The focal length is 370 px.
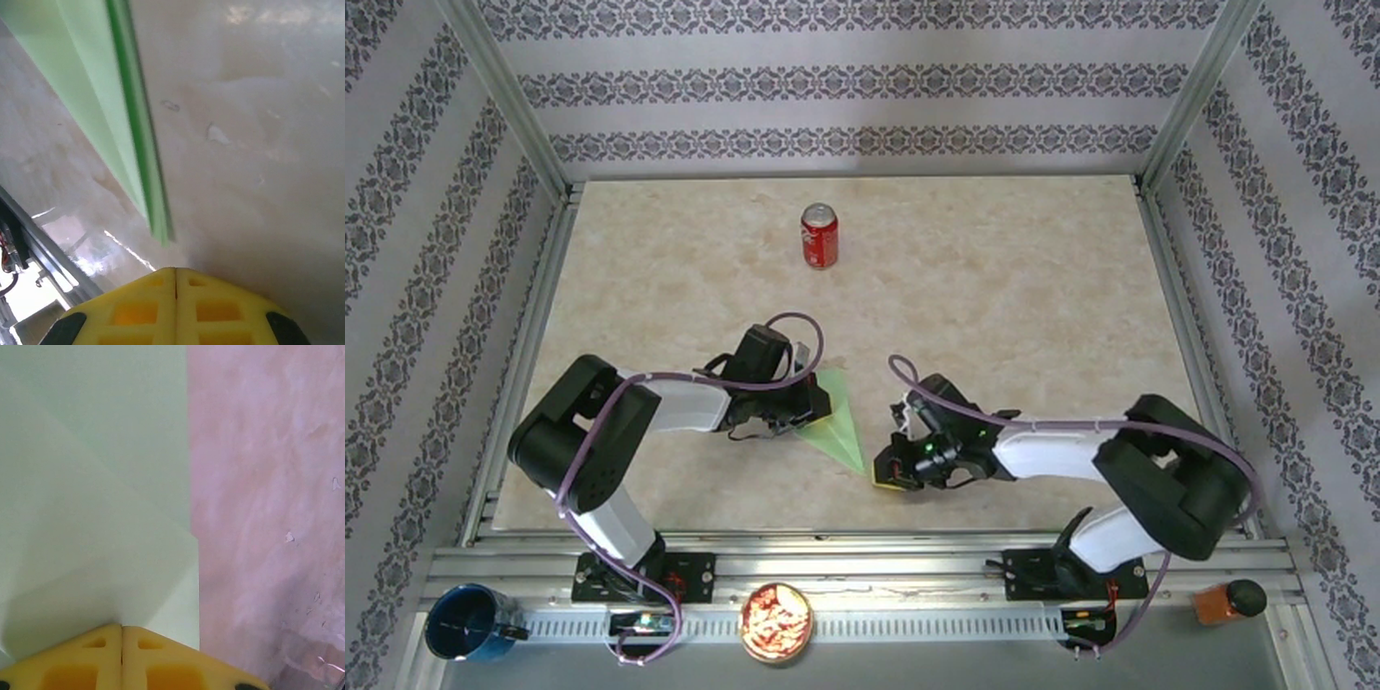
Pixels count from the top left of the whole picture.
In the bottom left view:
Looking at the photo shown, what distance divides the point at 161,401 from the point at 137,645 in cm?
5.5

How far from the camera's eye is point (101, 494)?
7.6 centimetres

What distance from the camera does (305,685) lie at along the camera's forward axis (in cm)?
27.9

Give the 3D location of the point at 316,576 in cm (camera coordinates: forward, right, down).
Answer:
(22.4, 8.2, 3.4)

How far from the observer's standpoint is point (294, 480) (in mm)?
159

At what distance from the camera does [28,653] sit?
72 millimetres

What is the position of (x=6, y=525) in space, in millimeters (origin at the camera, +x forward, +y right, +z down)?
(60, -29, 1)

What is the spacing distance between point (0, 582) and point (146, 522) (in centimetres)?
3.8

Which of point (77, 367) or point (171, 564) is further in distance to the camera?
point (171, 564)

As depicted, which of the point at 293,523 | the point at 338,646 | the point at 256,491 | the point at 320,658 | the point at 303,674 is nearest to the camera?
the point at 256,491

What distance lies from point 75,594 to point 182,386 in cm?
5.4

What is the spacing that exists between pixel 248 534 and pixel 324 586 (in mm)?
129

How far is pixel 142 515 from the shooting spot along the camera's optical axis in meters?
0.088

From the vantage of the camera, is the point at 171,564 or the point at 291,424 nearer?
the point at 171,564

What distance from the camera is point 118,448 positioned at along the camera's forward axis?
0.077 metres

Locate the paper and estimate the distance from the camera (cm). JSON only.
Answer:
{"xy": [13, 471], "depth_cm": 5.9}

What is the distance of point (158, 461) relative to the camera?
0.088 meters

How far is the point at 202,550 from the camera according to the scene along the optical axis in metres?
0.116
